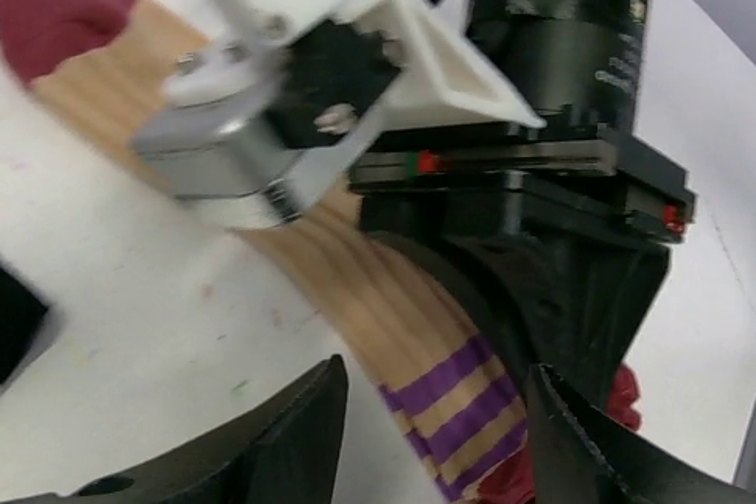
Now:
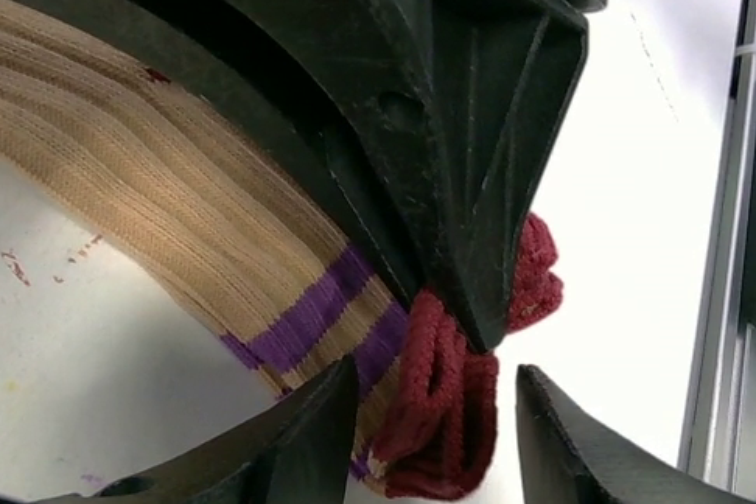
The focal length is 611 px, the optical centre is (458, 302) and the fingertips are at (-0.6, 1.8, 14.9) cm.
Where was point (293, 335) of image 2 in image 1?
[424, 393]
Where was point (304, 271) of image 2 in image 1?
[437, 353]
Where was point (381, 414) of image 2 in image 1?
[474, 459]
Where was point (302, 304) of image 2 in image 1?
[433, 373]
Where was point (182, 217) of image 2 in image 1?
[370, 310]
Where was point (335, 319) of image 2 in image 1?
[451, 388]
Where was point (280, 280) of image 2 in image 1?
[422, 357]
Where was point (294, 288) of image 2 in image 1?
[430, 363]
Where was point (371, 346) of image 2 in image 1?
[471, 411]
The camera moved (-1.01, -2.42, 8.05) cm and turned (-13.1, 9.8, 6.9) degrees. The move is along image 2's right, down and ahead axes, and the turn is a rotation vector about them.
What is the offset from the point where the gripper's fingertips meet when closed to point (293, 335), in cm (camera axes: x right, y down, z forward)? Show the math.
Same point in image 1: (424, 393)
Lens distortion: small
Without the rotation = (424, 393) rotated by (13.1, -9.8, -6.9) degrees = (321, 263)
Shift in y = 263 - 335 = -72 px
Pixels from centre = 263 - 302 = -39 px
Depth = (focal length * move down - pixels from centre * move ahead) / shift = (611 * (-2.42) - (-39) * 8.05) / (-72) = (-1478.62 - (-313.95)) / (-72) = -1164.67 / (-72) = 16.2 cm
Right of the camera = (x - centre x) * depth / focal length = (293 - 458) * 16.2 / 611 = -4.4 cm
Down from the camera = (y - centre y) * depth / focal length = (335 - 302) * 16.2 / 611 = 0.9 cm
From the fingertips = (right, down, depth) - fingertips = (-4.4, 0.9, 16.2) - (-0.6, 1.8, 14.9) = (-3.8, -0.9, 1.3) cm
If I closed now, would that point be between the fingertips? maybe
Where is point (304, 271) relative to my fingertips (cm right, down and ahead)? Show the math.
Same point in image 1: (437, 353)
Lens distortion: small
Without the rotation = (437, 353) rotated by (13.1, -9.8, -6.9) degrees = (328, 221)
Shift in y = 221 - 271 = -50 px
Pixels from centre = 221 - 302 = -81 px
Depth = (focal length * move down - pixels from centre * move ahead) / shift = (611 * (-2.42) - (-81) * 8.05) / (-50) = (-1478.62 - (-652.05)) / (-50) = -826.57 / (-50) = 16.5 cm
Right of the camera = (x - centre x) * depth / focal length = (304 - 458) * 16.5 / 611 = -4.2 cm
Down from the camera = (y - centre y) * depth / focal length = (271 - 302) * 16.5 / 611 = -0.8 cm
From the fingertips = (right, down, depth) - fingertips = (-4.2, -0.8, 16.5) - (-0.6, 1.8, 14.9) = (-3.6, -2.6, 1.6) cm
If I closed now, would that point be between the fingertips? no
